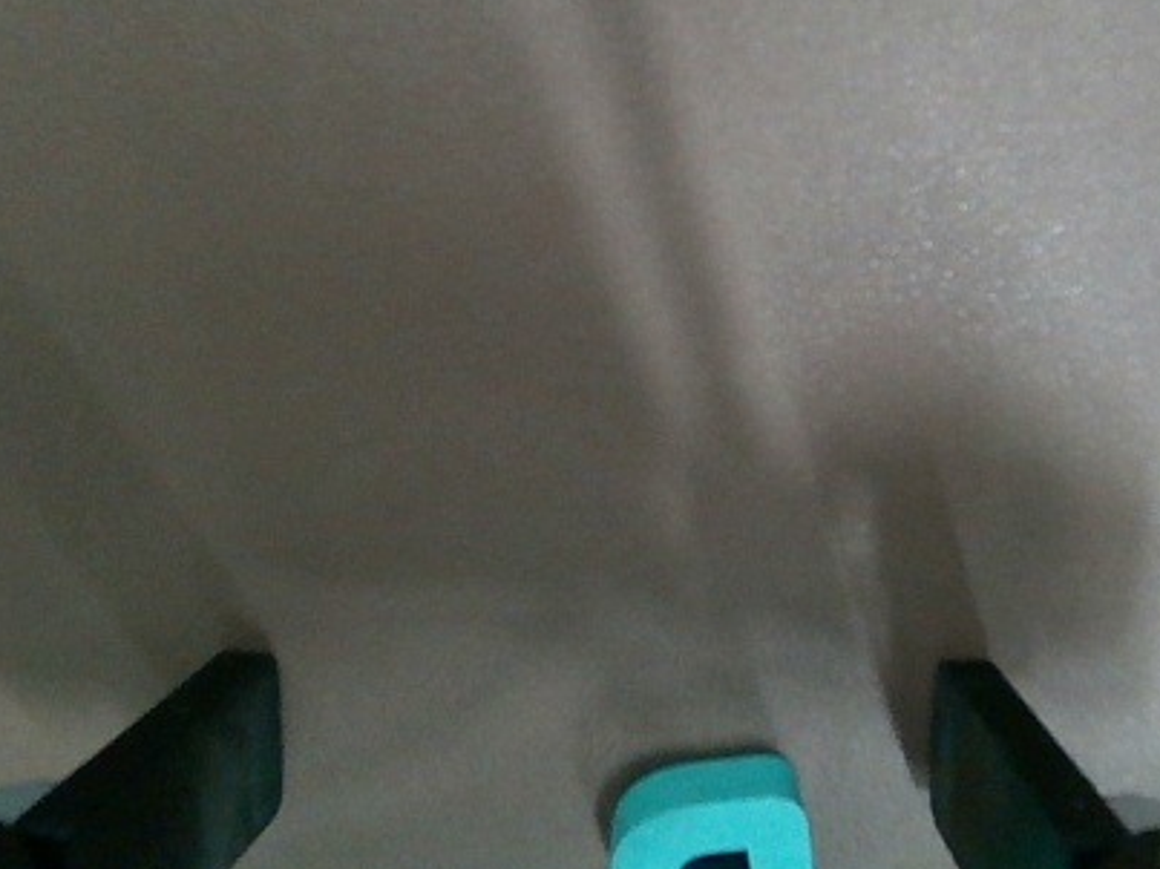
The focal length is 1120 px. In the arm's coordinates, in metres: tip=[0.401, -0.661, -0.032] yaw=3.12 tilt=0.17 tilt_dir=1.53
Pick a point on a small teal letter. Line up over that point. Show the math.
Small teal letter: at (709, 838)
Where the gripper would land: (612, 698)
Gap right in the picture ≈ 0.013 m
Gap up in the picture ≈ 0.003 m
Picture right, in the arm's axes = (cos(yaw), sin(yaw)) = (cos(3.12), sin(3.12)) = (-1.000, 0.022)
Picture up, in the arm's axes = (-sin(yaw), cos(yaw)) = (-0.022, -1.000)
Move = gap right × picture right + gap up × picture up = 0.013 × (-1.000, 0.022) + 0.003 × (-0.022, -1.000) = (-0.013, -0.003) m
Target = tip + move = (0.401, -0.661) + (-0.013, -0.003) = (0.388, -0.664) m
Length of the move = √((-0.013)² + (-0.003)²) = 0.013 m
Already lined up (within 0.02 m)? 0.013 < 0.02, so yes
